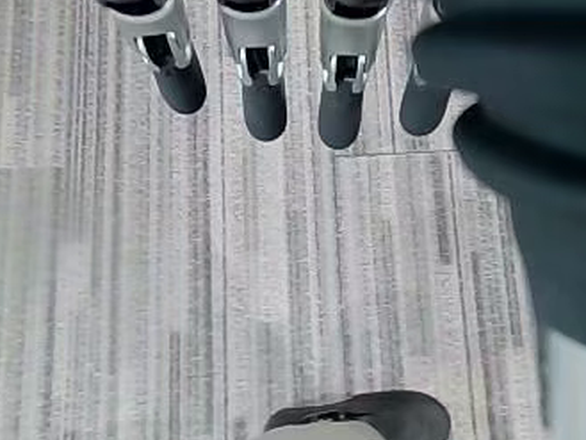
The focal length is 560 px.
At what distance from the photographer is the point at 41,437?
0.57m

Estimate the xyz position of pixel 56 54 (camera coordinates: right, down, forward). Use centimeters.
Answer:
(-27.1, -18.9, 65.2)

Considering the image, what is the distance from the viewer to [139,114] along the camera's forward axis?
0.64 m

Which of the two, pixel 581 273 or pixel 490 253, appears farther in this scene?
pixel 490 253

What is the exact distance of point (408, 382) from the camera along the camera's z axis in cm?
57.0

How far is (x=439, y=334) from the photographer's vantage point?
1.896 feet

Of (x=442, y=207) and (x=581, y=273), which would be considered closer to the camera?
(x=581, y=273)

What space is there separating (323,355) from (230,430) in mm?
120

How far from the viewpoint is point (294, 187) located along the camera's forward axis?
614 millimetres

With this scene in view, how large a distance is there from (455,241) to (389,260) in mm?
76

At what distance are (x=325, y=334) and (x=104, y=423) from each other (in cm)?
24.1

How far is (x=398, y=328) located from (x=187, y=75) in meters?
0.47

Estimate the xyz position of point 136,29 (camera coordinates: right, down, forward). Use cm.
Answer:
(-3.8, -4.7, 13.8)

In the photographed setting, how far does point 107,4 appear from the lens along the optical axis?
0.386 ft

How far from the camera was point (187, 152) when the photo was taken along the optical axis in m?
0.62

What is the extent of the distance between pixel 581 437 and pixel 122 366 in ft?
1.84

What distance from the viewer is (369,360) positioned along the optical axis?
57.5cm

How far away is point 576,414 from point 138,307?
558mm

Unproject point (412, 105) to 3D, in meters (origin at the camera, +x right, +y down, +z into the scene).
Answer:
(0.033, -0.031, 0.152)

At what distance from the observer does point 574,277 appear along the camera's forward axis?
0.07 meters

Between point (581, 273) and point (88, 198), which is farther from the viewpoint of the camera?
point (88, 198)
